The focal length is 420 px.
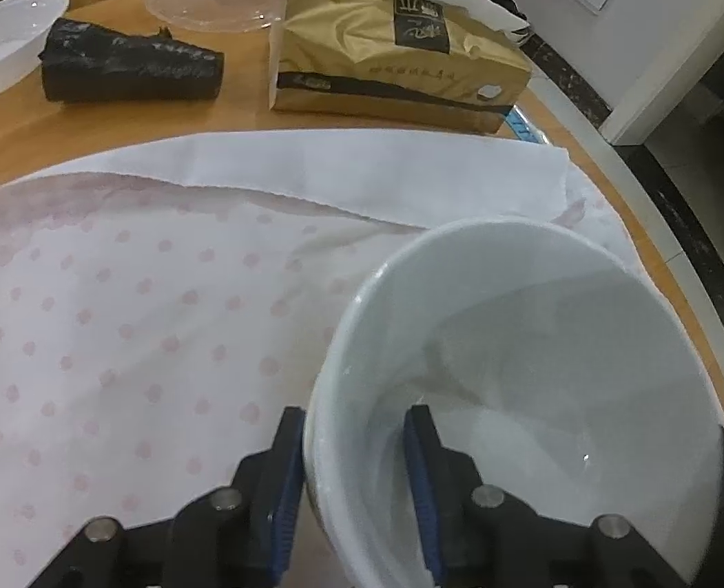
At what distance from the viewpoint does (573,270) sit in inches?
5.16

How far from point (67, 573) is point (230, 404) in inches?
4.29

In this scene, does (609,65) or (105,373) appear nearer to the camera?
(105,373)

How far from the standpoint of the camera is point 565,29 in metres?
1.21

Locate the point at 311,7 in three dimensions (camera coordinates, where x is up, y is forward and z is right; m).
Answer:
(0.159, 0.194, -0.027)

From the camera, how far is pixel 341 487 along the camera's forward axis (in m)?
0.07

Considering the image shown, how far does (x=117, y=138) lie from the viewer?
0.676 ft

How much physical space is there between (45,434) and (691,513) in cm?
23.7

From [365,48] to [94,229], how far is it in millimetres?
171

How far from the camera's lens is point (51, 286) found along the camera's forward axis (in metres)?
0.16

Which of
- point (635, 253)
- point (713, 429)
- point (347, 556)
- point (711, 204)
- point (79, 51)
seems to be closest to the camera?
point (347, 556)

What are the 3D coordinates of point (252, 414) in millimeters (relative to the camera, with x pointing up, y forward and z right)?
(-47, 157, -43)

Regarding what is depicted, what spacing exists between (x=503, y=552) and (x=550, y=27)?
5.763 ft

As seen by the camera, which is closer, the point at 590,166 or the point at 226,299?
the point at 226,299

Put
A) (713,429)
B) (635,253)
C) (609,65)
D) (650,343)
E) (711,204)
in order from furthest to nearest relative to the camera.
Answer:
1. (711,204)
2. (609,65)
3. (635,253)
4. (650,343)
5. (713,429)

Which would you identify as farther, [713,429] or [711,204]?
[711,204]

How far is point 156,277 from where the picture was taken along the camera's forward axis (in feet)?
0.57

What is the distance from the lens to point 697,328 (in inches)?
10.35

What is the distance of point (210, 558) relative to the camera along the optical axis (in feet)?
0.19

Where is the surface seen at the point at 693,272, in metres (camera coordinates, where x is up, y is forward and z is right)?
(0.084, 1.092, 1.107)

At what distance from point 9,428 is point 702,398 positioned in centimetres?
26.2

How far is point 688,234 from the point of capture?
46.11 inches

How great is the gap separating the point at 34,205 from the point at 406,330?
0.20m
